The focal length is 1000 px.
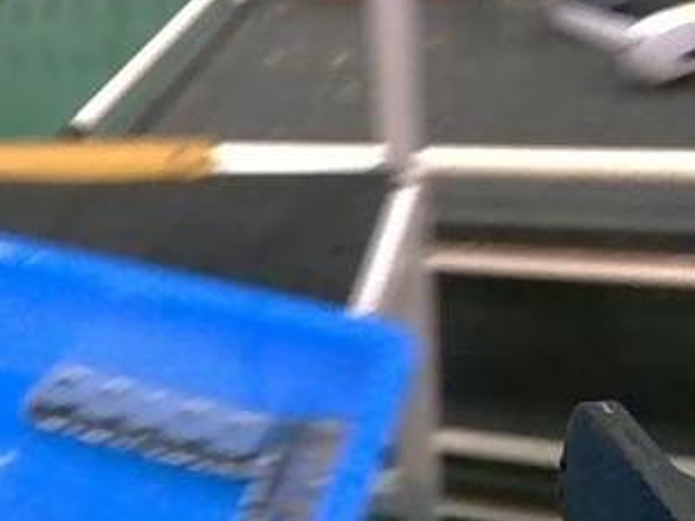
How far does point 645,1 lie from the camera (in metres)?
1.321

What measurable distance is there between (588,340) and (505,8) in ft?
1.557

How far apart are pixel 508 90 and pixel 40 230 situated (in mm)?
744

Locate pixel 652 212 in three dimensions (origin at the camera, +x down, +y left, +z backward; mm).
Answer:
(-40, -272, -979)

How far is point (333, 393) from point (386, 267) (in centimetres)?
16.4

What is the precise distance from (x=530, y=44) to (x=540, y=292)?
1.105ft

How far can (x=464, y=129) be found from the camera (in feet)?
3.872

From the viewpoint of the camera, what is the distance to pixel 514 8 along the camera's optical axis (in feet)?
4.864

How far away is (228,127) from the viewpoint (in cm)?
128.2

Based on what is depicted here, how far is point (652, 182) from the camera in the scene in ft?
3.308

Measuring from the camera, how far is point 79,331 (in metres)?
0.472

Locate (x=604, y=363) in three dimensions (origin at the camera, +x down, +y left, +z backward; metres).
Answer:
(0.137, -0.325, -1.351)

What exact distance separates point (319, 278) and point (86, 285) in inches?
6.83

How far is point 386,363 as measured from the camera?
415 millimetres

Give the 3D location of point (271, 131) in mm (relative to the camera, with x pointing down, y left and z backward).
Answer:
(-156, 98, -1262)

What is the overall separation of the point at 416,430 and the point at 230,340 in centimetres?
40.8

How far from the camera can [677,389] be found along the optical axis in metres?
1.315

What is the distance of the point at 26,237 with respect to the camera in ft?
2.103
